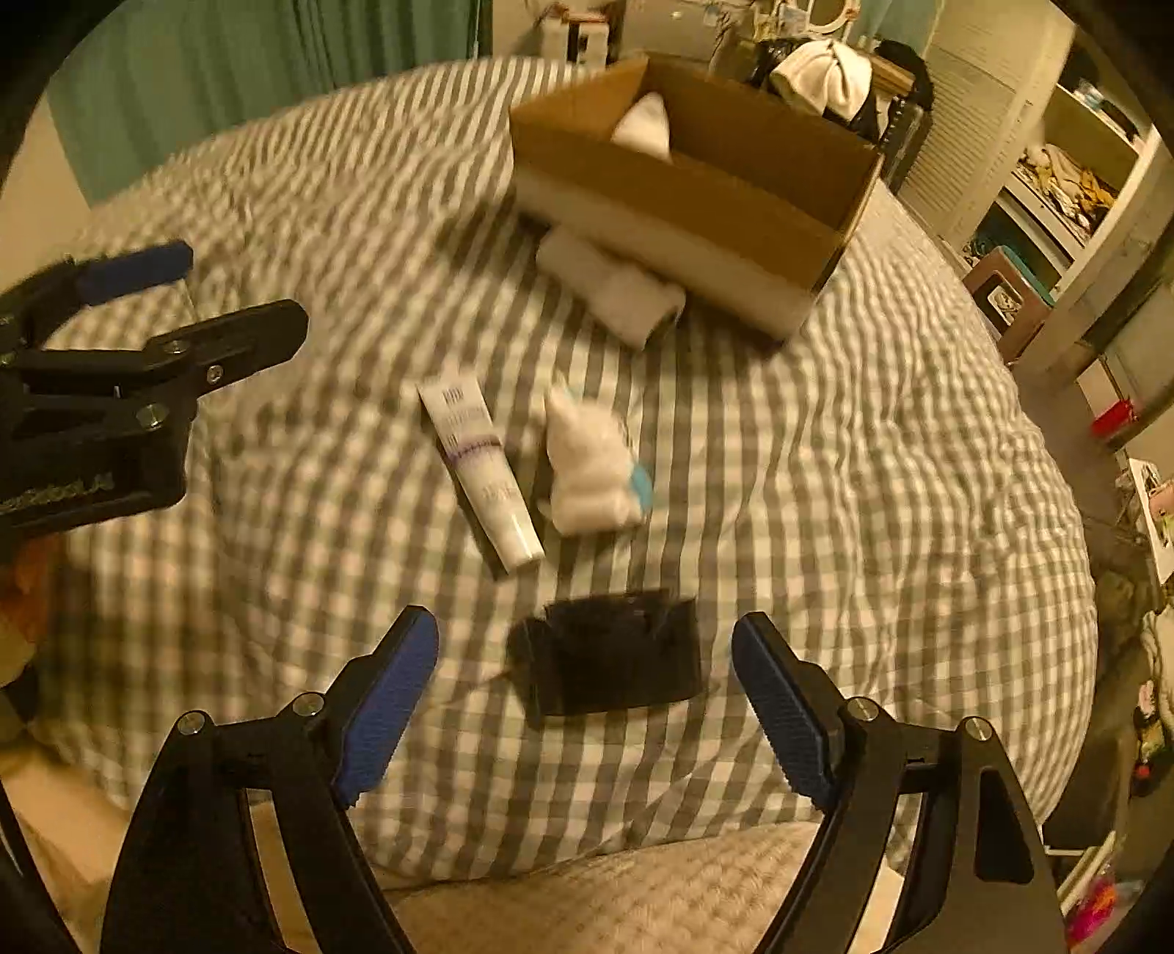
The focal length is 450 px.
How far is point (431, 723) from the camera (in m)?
0.173
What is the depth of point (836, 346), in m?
0.269
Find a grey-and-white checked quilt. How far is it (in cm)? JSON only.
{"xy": [844, 515], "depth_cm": 22.1}
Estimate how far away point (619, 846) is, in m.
0.161
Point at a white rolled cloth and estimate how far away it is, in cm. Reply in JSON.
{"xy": [646, 123], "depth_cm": 27.7}
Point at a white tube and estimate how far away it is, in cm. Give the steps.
Position in the image: (481, 470)
Edges: (457, 482), (507, 461)
Apparent size = √((507 - 457)² + (482 - 461)²) = 54 px
True size ≈ 2.6 cm
Depth = focal length × true size / apparent size = 450 × 2.6 / 54 = 21.7 cm
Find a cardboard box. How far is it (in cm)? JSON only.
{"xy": [705, 175], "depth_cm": 18.1}
